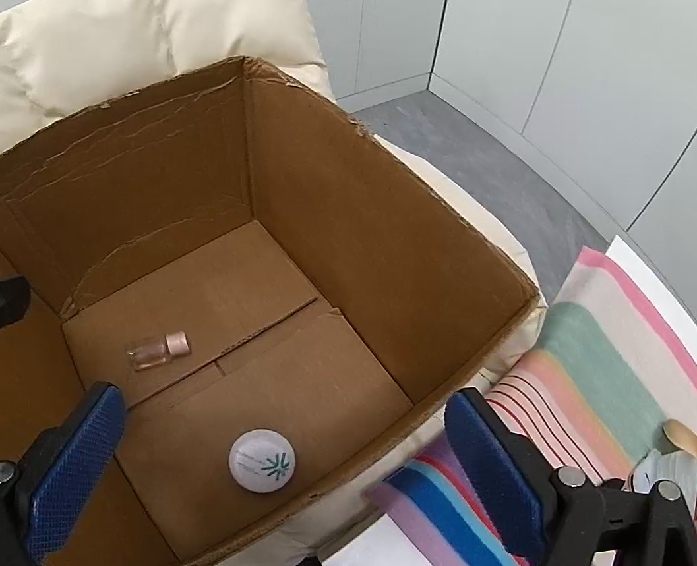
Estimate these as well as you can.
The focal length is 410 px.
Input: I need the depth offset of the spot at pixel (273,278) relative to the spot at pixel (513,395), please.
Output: ~7.7cm
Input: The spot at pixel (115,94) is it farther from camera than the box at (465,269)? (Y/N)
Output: Y
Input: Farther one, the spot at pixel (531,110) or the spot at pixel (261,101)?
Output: The spot at pixel (531,110)
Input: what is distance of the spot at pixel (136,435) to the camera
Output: ~31.2cm
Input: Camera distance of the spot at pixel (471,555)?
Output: ~26.9cm
